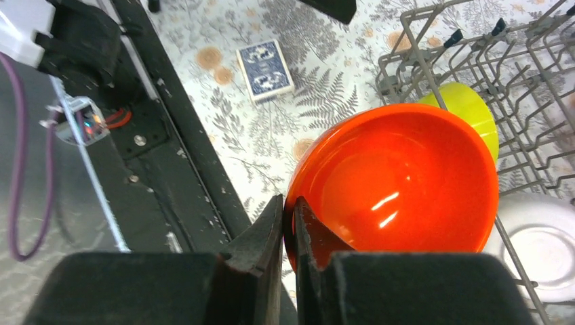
farther target (the spot at x=199, y=171, the spot at x=540, y=311) - the spot at x=199, y=171
depth reading for the spot at x=508, y=107 - 17.3 inches
the spot at x=371, y=107 depth estimate - 17.1 inches
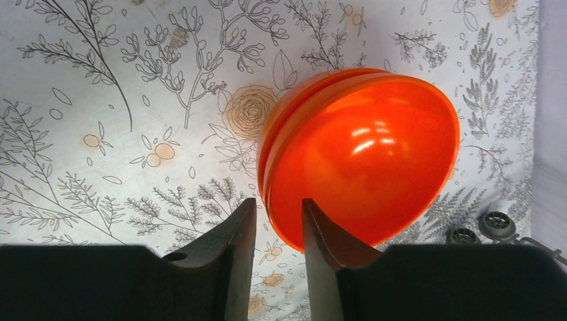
farther target (the spot at x=55, y=90, the spot at x=507, y=106) - the spot at x=507, y=106
depth reading for the spot at x=233, y=224 - 4.0 inches
the spot at x=347, y=126 depth estimate - 6.8 inches
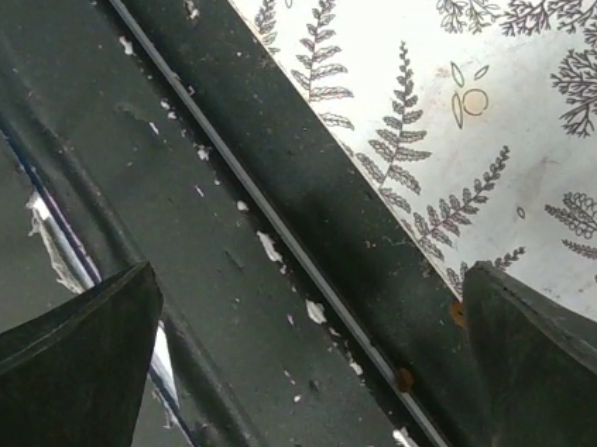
farther target (the spot at x=223, y=124, the spot at x=442, y=303) - the spot at x=223, y=124
depth reading for the spot at x=445, y=3 - 6.8 inches
the spot at x=113, y=220 depth estimate - 8.5 inches
